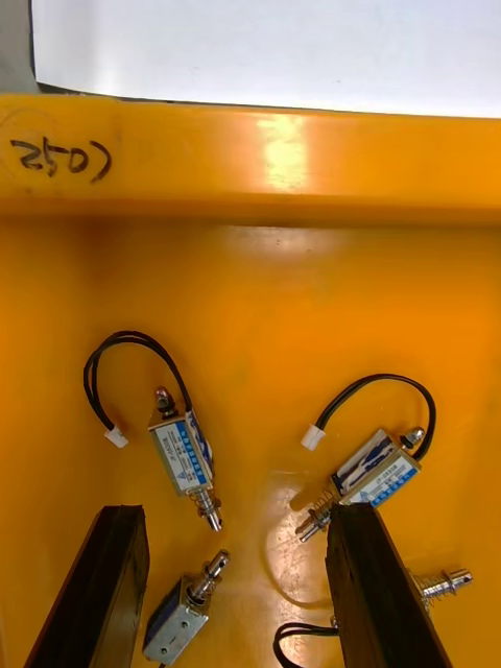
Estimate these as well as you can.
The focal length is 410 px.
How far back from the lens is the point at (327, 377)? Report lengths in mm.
152 mm
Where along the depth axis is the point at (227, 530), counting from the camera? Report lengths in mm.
165 mm
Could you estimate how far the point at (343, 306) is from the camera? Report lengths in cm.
14.6 cm
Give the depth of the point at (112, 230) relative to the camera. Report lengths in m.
0.136 m
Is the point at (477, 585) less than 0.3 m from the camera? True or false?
true
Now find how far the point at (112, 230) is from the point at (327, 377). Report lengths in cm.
9.2 cm
